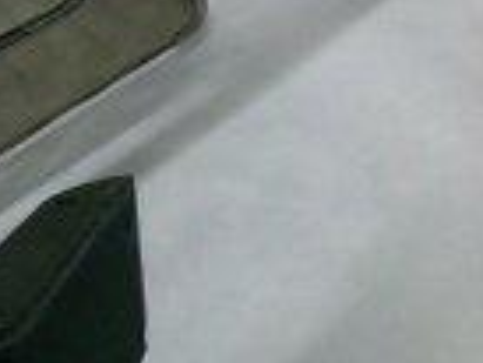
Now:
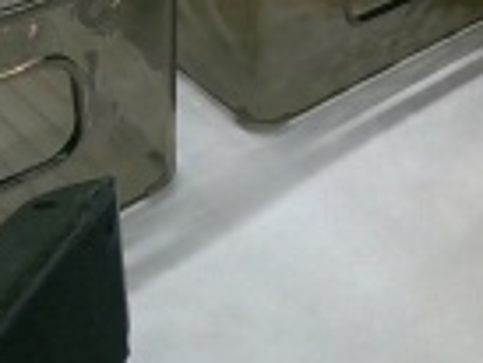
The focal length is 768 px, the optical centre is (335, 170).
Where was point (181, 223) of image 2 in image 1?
[218, 75]
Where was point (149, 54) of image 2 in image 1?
out of view
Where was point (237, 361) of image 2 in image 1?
[297, 237]
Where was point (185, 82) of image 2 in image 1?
out of view
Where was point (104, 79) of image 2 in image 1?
out of view
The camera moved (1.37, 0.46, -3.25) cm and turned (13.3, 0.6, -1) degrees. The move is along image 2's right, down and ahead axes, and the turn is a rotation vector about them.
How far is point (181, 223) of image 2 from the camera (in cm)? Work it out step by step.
Same point in image 1: (218, 75)
Lens distortion: small
With the camera's turn undone = (218, 75) rotated by (-13.3, -0.6, 1) degrees = (210, 252)
Parallax in x = 210 - 181 = 29 px
Pixels from centre = 210 - 335 = -125 px
Depth = (focal length × move right - pixels from centre × move ahead) / parallax = (768 × 1.37 - (-125) × (-3.25)) / 29 = (1052.16 - 406.25) / 29 = 645.91 / 29 = 22.3 cm
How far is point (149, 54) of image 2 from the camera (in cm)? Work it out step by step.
Same point in image 1: out of view, so can't triangulate
Estimated depth ≈ 19.3 cm
